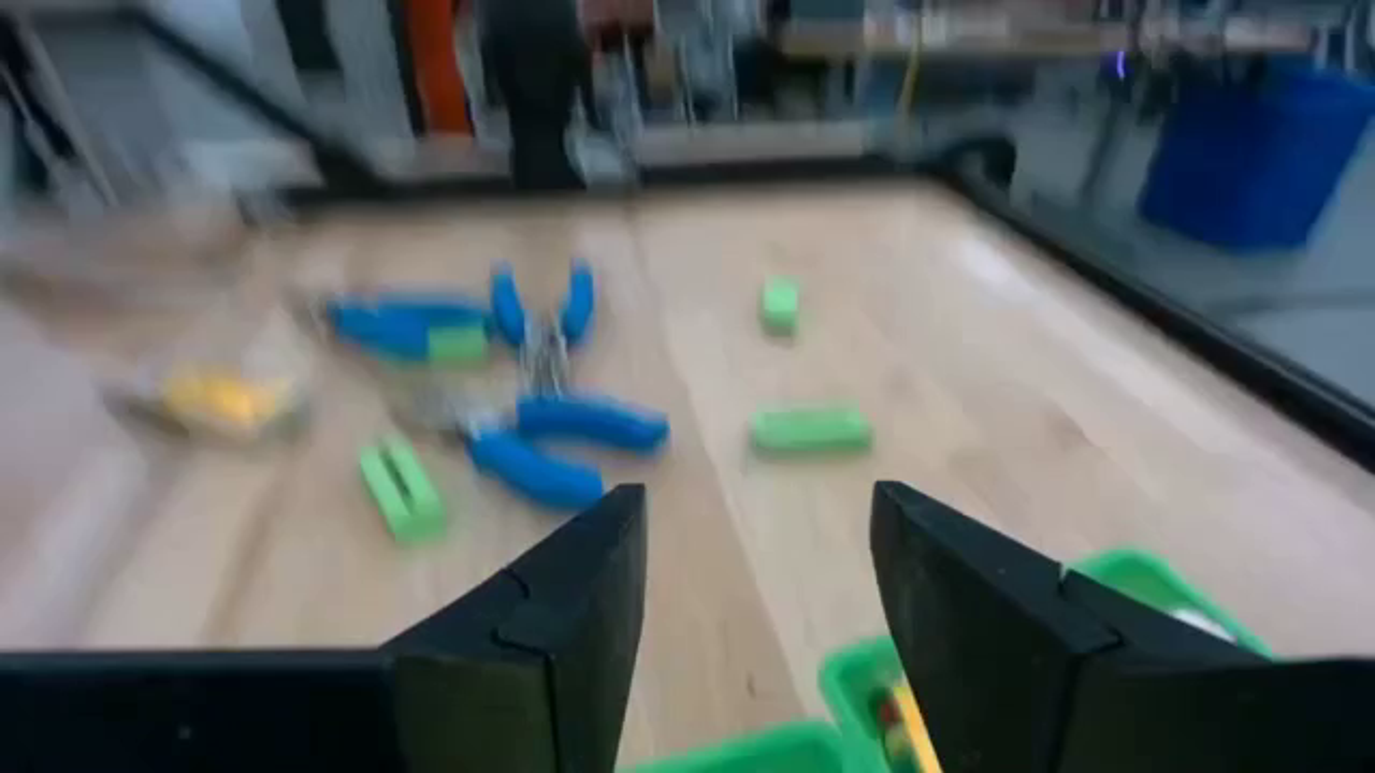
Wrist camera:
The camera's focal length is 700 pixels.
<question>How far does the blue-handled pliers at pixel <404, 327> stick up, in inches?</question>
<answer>1.1 inches</answer>
